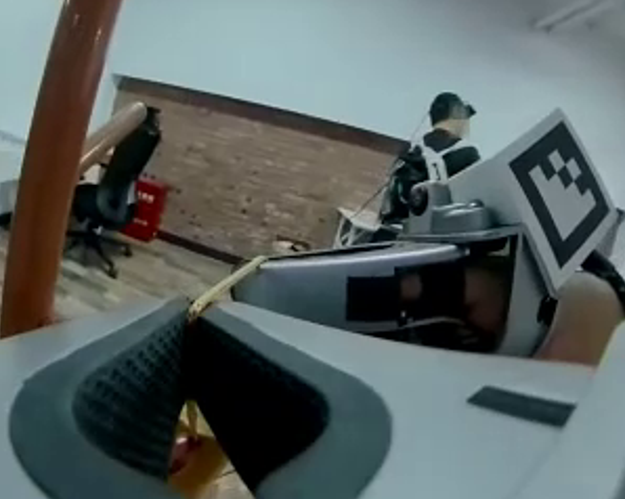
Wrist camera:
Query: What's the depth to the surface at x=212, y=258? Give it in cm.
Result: The camera is 276.2 centimetres from the surface at x=212, y=258.
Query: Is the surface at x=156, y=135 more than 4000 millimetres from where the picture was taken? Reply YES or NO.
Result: NO.
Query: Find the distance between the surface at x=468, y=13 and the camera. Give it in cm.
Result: Its depth is about 231.3 centimetres.
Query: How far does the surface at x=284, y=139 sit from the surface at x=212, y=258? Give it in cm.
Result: My estimate is 121.0 centimetres.
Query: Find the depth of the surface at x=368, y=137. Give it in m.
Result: Looks like 2.616 metres.
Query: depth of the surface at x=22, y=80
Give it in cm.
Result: Looks like 124.2 centimetres.
